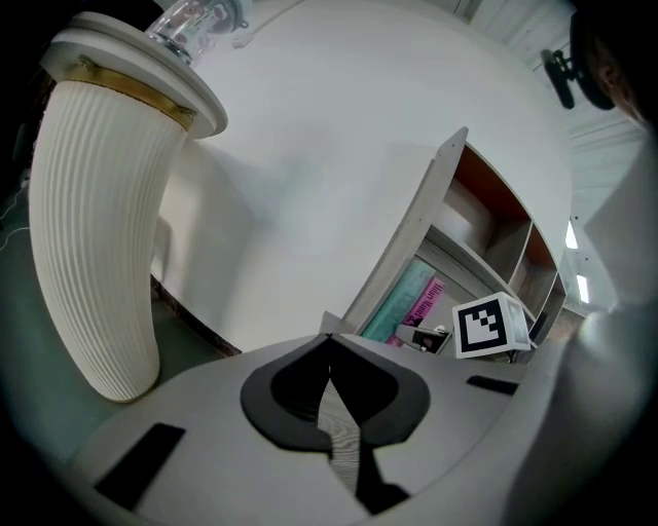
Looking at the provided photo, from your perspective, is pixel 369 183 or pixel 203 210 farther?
pixel 203 210

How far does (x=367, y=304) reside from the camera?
1.201 ft

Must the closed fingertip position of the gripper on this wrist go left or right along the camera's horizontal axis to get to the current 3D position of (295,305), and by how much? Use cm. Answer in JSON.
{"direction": "left", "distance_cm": 11.4}

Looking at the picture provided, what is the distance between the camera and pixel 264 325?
0.485 m

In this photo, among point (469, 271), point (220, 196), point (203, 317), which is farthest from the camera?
point (203, 317)

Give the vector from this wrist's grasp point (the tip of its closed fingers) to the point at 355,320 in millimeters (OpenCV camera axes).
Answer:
(61, 109, 298)

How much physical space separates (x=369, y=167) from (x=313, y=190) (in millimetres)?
169

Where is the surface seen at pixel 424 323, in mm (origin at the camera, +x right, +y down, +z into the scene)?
(307, 202, 441)

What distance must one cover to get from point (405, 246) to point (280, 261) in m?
0.338

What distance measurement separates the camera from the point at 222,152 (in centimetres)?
40.4

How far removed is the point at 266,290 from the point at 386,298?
1.163 feet

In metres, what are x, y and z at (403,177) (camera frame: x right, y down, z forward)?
(0.204, -0.234, 0.377)

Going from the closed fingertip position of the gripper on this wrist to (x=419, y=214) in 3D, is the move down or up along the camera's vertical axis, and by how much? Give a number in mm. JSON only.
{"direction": "up", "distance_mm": 159}

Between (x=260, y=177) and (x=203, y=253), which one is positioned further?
(x=203, y=253)

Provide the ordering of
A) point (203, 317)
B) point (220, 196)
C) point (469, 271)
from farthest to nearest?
point (203, 317) > point (220, 196) > point (469, 271)

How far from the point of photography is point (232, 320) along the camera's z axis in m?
0.496

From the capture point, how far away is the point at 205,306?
1.650ft

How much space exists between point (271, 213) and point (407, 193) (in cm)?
38.9

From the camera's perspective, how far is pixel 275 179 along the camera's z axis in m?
0.409

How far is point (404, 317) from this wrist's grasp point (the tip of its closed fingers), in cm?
20.9

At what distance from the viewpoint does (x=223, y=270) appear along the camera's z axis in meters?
0.470

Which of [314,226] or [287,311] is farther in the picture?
[287,311]

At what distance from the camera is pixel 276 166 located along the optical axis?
402 millimetres

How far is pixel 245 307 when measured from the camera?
0.483 metres

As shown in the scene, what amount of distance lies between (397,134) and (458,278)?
1.544 ft

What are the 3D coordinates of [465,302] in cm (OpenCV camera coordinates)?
(45.5, 13.9, 41.6)

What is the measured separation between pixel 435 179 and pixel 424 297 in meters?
0.273
